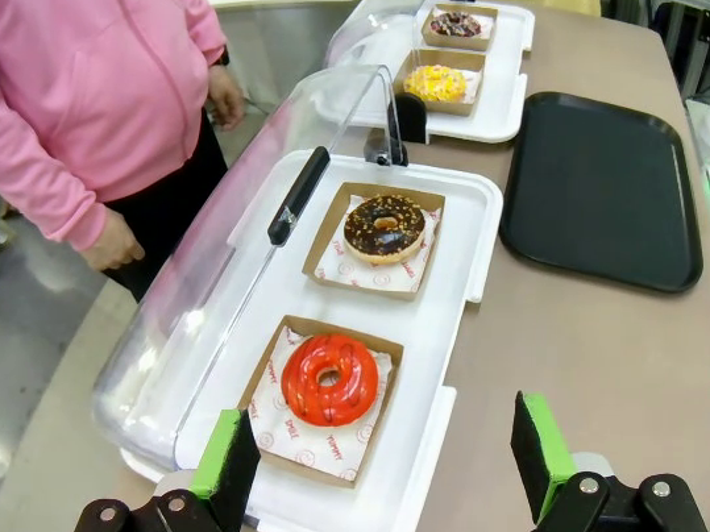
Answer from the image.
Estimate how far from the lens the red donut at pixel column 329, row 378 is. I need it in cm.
The camera is 44.7 centimeters from the red donut at pixel column 329, row 378.

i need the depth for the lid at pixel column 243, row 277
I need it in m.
Maybe 0.333 meters.

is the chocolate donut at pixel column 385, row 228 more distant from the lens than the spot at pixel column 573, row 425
yes

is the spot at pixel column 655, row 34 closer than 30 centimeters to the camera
no

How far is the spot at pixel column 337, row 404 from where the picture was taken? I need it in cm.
Around 41.6 centimeters.

